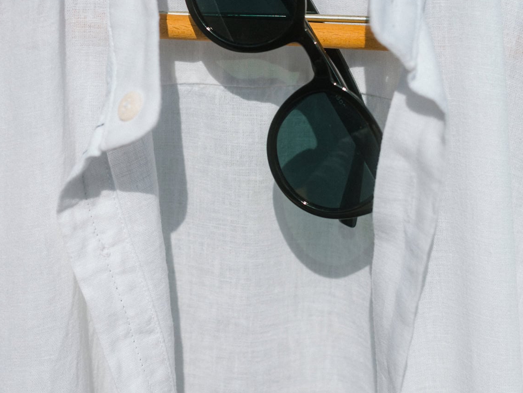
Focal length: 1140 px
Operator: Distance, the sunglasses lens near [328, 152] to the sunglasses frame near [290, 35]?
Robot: 49 mm
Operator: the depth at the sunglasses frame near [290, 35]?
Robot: 410 mm
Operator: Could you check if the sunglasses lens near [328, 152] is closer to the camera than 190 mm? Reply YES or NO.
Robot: NO
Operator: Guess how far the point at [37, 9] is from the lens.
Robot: 413 mm
